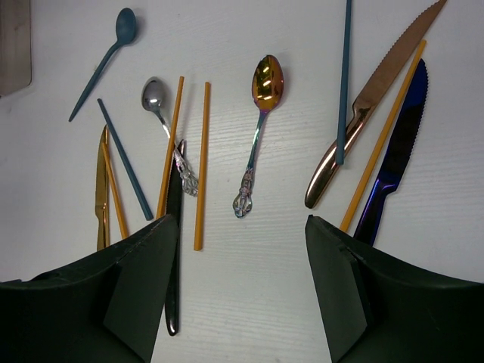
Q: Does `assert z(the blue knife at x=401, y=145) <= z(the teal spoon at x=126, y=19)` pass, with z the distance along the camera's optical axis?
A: Yes
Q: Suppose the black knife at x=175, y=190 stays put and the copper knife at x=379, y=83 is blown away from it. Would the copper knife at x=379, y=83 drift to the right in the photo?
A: Yes
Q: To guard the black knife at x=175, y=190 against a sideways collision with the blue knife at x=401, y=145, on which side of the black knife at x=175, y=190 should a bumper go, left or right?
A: Right
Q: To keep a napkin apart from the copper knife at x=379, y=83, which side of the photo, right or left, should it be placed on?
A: Left
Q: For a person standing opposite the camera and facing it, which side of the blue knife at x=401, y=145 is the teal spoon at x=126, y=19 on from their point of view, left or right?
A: Right
